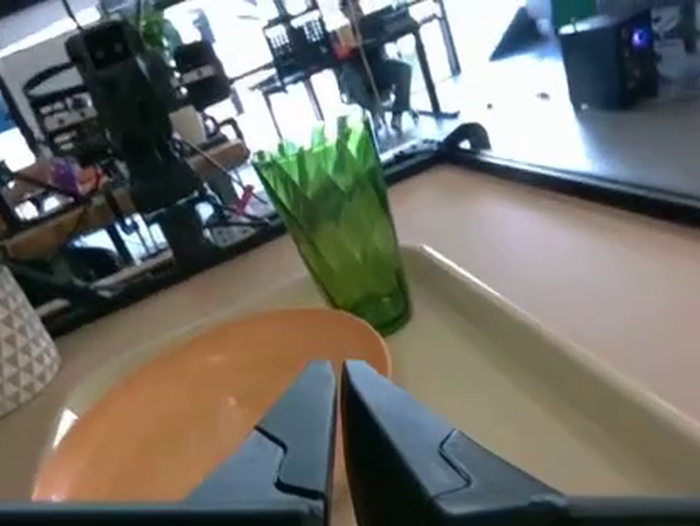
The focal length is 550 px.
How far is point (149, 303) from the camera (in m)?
0.713
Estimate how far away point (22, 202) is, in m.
1.893
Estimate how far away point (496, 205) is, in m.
0.588
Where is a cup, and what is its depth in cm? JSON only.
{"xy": [325, 186], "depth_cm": 38.0}
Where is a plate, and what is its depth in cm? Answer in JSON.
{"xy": [175, 416], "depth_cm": 42.7}
